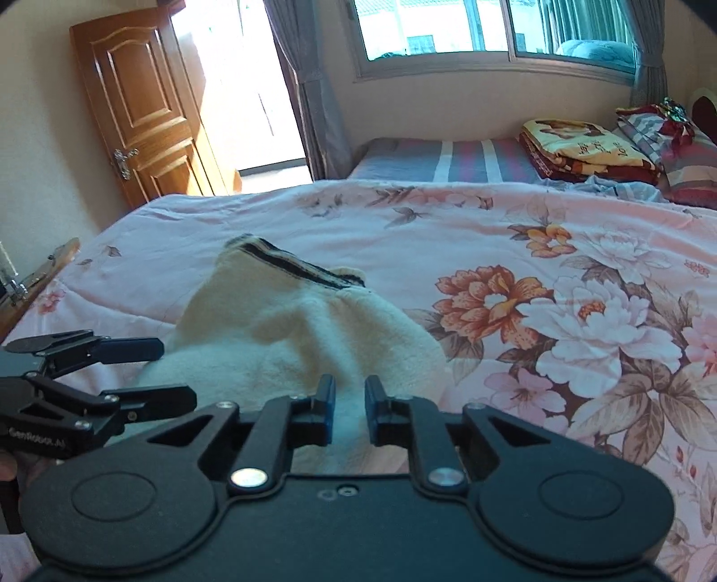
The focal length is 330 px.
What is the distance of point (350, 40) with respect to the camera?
4.514ft

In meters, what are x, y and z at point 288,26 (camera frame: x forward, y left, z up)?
(1.225, 0.316, 1.418)

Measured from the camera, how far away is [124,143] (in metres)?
1.405

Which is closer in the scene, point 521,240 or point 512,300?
point 512,300

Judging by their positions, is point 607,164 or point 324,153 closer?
point 607,164

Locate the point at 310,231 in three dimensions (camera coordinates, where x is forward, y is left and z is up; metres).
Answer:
(0.427, 0.054, 0.097)

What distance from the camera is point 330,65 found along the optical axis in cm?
146.3

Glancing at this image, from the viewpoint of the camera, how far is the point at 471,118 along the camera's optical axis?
1462mm

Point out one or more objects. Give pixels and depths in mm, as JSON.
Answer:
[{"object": "wooden door", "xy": [143, 107], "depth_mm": 1439}]

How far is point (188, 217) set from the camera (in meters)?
0.547

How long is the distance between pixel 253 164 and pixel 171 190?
1120 mm

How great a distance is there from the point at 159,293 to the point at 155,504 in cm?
41.0

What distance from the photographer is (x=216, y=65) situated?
192.7 centimetres

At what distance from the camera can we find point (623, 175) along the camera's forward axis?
84.5 centimetres

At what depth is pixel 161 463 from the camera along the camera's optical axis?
0.185 feet

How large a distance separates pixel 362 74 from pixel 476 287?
1.736 metres

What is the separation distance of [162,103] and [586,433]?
2.345 metres

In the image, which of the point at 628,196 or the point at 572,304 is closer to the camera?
the point at 572,304
